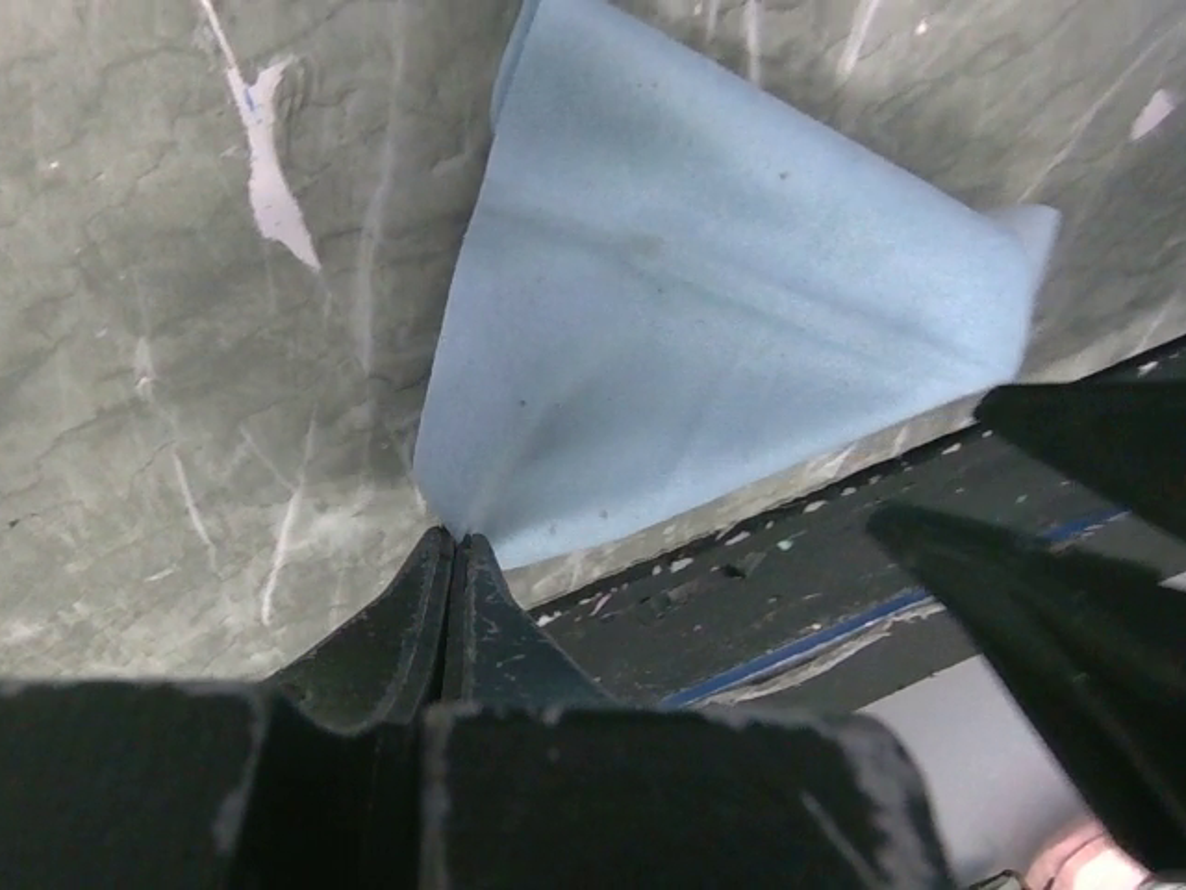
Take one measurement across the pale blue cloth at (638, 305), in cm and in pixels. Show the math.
Actual span: about 9.3 cm
Edges: (460, 258), (966, 394)
Span in the image = sqrt((966 - 460)^2 + (394 - 258)^2) = 524 px
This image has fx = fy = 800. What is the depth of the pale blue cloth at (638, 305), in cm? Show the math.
Depth = focal length * actual span / span in the image = 800 * 9.3 / 524 = 14.2 cm
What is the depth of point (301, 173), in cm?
12.0
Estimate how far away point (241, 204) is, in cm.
12.0
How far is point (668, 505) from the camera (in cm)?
15.6
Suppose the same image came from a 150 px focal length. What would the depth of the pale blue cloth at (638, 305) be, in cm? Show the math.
Depth = focal length * actual span / span in the image = 150 * 9.3 / 524 = 2.7 cm
